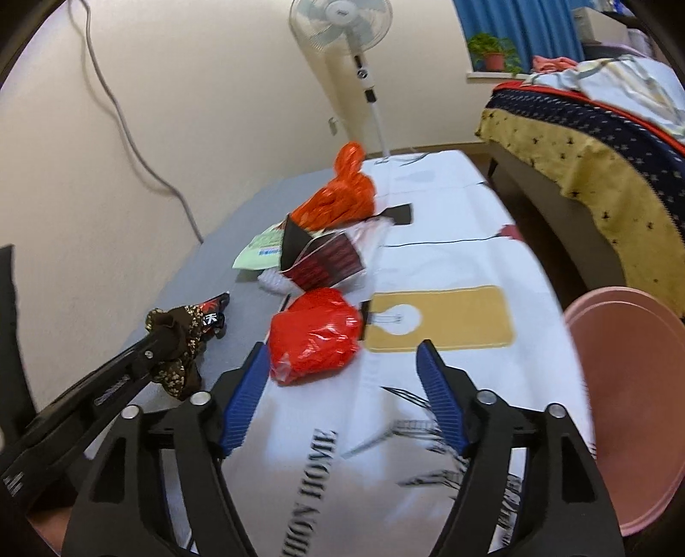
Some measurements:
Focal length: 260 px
Measured from the camera, the closer of the dark red wrapper near x=325, y=261 and the white printed mat near x=428, y=214 is the dark red wrapper.
The orange plastic bag near x=338, y=199 is at a depth of 30.0 centimetres.
From the look of it, the crumpled red plastic bag near x=314, y=340 is 17.1 centimetres from the camera.
The straight-line distance between the dark red wrapper near x=325, y=261 and the orange plastic bag near x=338, y=199 is 13.5 centimetres.
Of the surface at x=251, y=272 and the surface at x=344, y=288, the one sitting further away is the surface at x=251, y=272.
